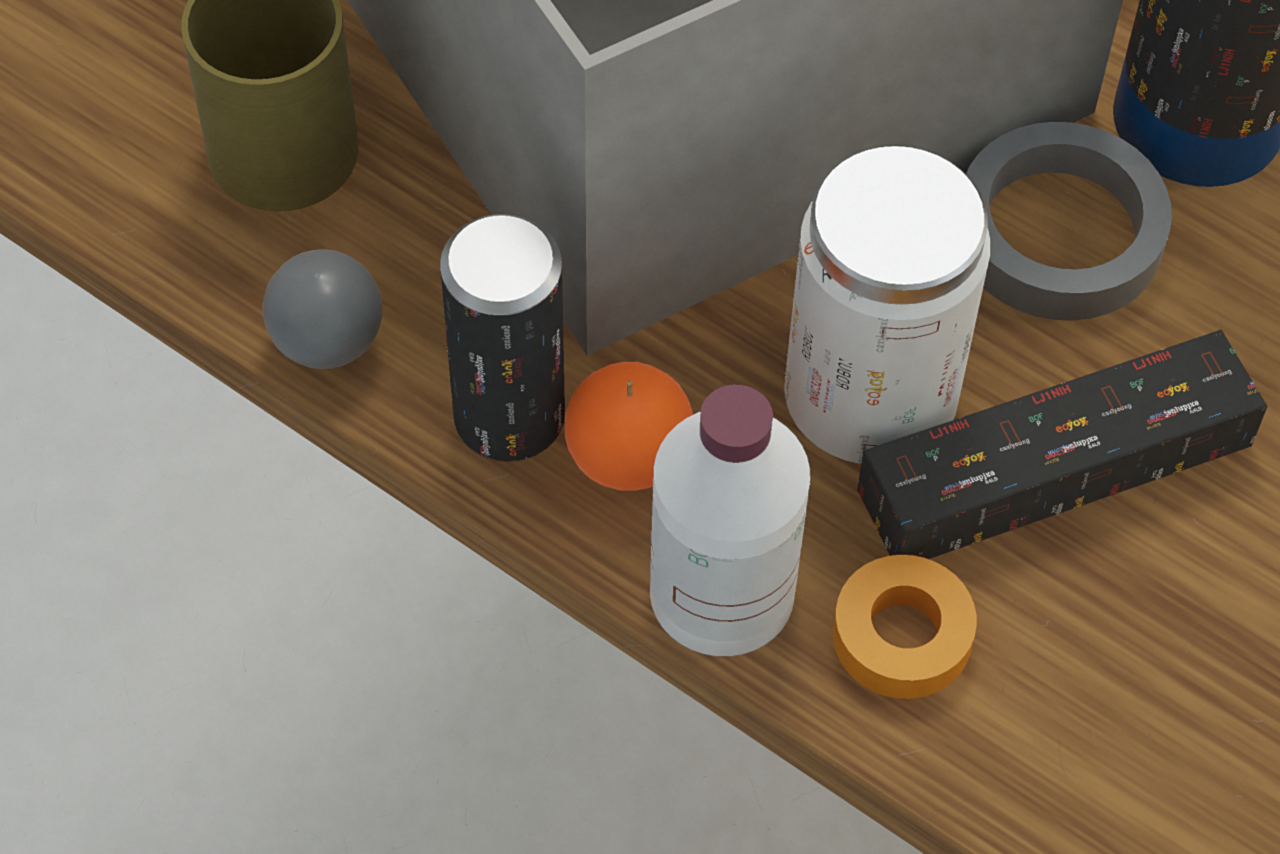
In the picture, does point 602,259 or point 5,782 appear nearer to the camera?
point 602,259

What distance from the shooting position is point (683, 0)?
1.432 m

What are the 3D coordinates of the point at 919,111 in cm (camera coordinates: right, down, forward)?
(13.4, -15.1, 130.5)

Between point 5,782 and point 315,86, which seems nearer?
point 315,86

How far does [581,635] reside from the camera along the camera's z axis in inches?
88.41

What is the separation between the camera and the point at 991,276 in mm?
1331

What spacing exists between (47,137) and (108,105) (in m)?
0.036

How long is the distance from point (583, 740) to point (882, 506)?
983 mm

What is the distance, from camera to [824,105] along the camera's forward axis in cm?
125.5

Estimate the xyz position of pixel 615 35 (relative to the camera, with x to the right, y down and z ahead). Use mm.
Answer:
(-13, -204, 1419)

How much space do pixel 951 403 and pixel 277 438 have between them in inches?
45.80

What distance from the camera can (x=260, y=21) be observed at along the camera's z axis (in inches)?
53.09

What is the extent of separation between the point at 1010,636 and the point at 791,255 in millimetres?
229

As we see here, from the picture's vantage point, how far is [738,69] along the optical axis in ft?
3.915

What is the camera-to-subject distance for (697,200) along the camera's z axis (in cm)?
126.1

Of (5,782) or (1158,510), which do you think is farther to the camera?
(5,782)

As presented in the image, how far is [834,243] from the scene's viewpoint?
3.851 ft

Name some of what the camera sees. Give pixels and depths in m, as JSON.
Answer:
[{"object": "bottle", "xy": [727, 524], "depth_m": 1.141}, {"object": "box", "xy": [1060, 448], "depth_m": 1.252}]
